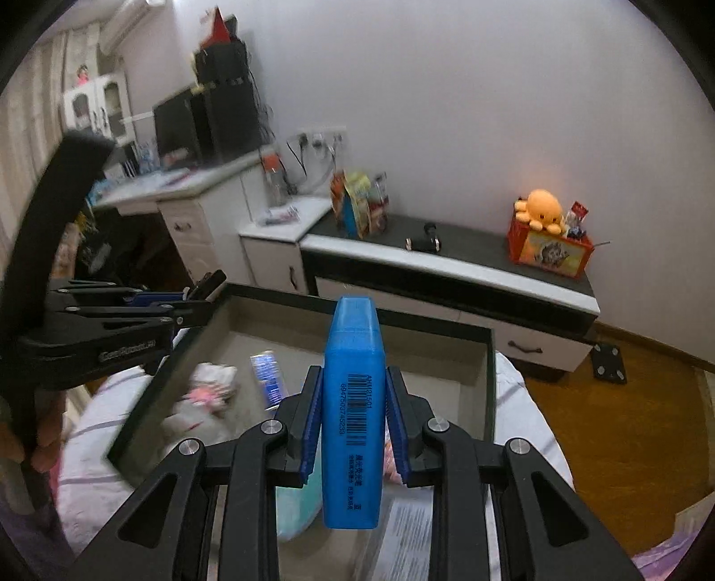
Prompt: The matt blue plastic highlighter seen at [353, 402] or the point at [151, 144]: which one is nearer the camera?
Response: the matt blue plastic highlighter seen at [353, 402]

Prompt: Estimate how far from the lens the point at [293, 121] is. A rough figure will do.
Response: 1035 mm

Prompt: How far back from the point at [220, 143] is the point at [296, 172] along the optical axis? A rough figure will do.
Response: 317 mm

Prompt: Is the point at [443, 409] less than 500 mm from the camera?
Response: yes

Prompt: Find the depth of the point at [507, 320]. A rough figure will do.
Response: 867 mm

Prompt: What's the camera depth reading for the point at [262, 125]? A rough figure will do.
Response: 1057 mm

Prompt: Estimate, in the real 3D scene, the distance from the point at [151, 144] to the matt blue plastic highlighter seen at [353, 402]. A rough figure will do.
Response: 2307 mm

